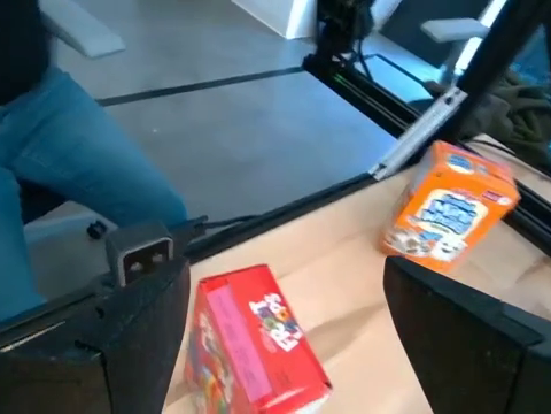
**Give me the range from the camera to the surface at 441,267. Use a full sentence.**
The surface at 441,267 appears at a camera distance of 38.8 centimeters.

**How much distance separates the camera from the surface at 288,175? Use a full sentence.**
Looking through the camera, the surface at 288,175 is about 175.0 centimeters away.

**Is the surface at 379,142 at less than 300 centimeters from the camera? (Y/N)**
Y

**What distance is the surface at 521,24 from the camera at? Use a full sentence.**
The camera sees the surface at 521,24 at a depth of 41.4 centimeters.

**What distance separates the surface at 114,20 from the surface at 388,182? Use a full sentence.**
From the surface at 114,20 to the surface at 388,182 it is 266.7 centimeters.

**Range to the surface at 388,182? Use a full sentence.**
The surface at 388,182 sits 49.6 centimeters from the camera.

